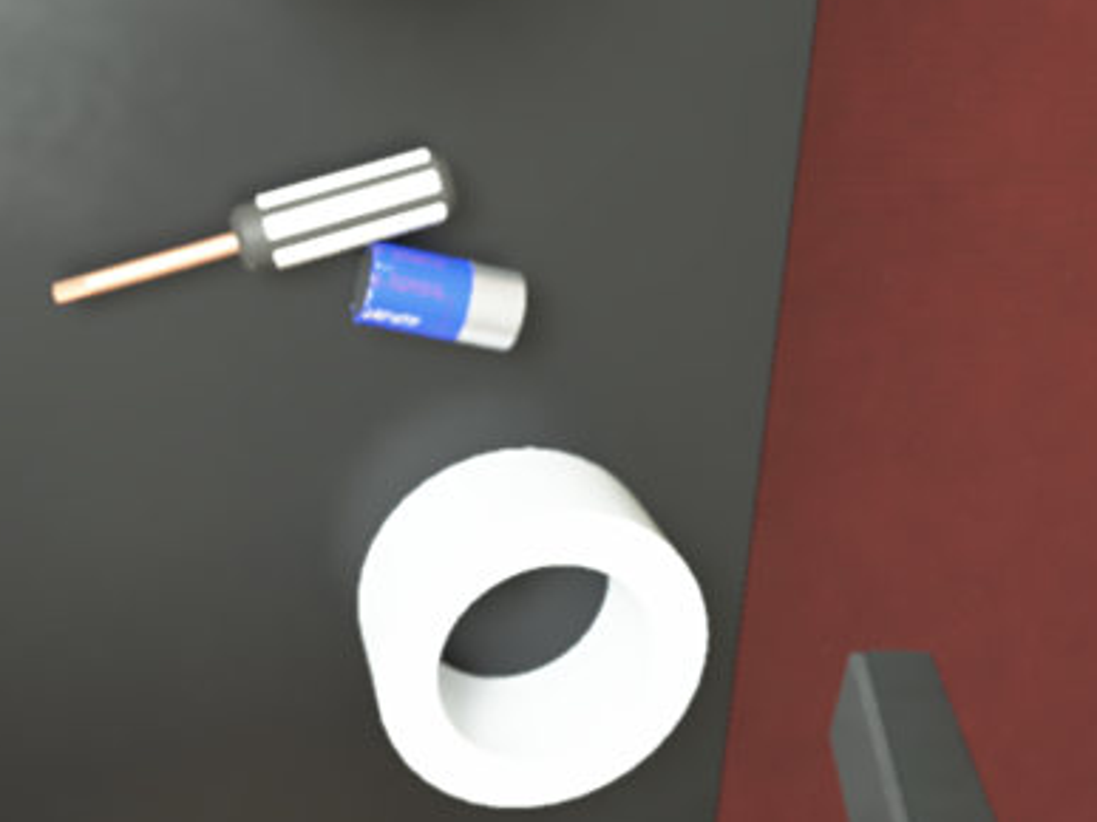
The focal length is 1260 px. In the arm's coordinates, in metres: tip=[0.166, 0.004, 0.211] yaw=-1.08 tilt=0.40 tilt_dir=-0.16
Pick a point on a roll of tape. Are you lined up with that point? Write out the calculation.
Roll of tape: at (562, 701)
Where the gripper would land: (245, 124)
Error right in the picture ≈ 0.099 m
Error up in the picture ≈ -0.211 m
Picture right, in the arm's axes = (cos(yaw), sin(yaw)) = (cos(-1.08), sin(-1.08)) = (0.471, -0.882)
Picture up, in the arm's axes = (-sin(yaw), cos(yaw)) = (0.882, 0.471)
Move = error right × picture right + error up × picture up = 0.099 × (0.471, -0.882) + (-0.211) × (0.882, 0.471) = (-0.139, -0.187) m
Goal = tip + move = (0.166, 0.004) + (-0.139, -0.187) = (0.027, -0.183) m
Distance to move = √((-0.139)² + (-0.187)²) = 0.233 m
Lined up (within 0.02 m)? 0.233 ≥ 0.02, so no
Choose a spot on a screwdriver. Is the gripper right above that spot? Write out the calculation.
Screwdriver: at (307, 222)
Where the gripper would land: (245, 124)
Error right in the picture ≈ 0.016 m
Error up in the picture ≈ -0.027 m
Picture right, in the arm's axes = (cos(yaw), sin(yaw)) = (cos(-1.08), sin(-1.08)) = (0.471, -0.882)
Picture up, in the arm's axes = (-sin(yaw), cos(yaw)) = (0.882, 0.471)
Move = error right × picture right + error up × picture up = 0.016 × (0.471, -0.882) + (-0.027) × (0.882, 0.471) = (-0.016, -0.027) m
Goal = tip + move = (0.166, 0.004) + (-0.016, -0.027) = (0.150, -0.023) m
Distance to move = √((-0.016)² + (-0.027)²) = 0.031 m
Lined up (within 0.02 m)? 0.031 ≥ 0.02, so no
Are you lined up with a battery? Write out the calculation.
Battery: at (437, 296)
Where the gripper would land: (245, 124)
Error right in the picture ≈ 0.055 m
Error up in the picture ≈ -0.052 m
Picture right, in the arm's axes = (cos(yaw), sin(yaw)) = (cos(-1.08), sin(-1.08)) = (0.471, -0.882)
Picture up, in the arm's axes = (-sin(yaw), cos(yaw)) = (0.882, 0.471)
Move = error right × picture right + error up × picture up = 0.055 × (0.471, -0.882) + (-0.052) × (0.882, 0.471) = (-0.020, -0.073) m
Goal = tip + move = (0.166, 0.004) + (-0.020, -0.073) = (0.146, -0.069) m
Distance to move = √((-0.020)² + (-0.073)²) = 0.076 m
Lined up (within 0.02 m)? 0.076 ≥ 0.02, so no
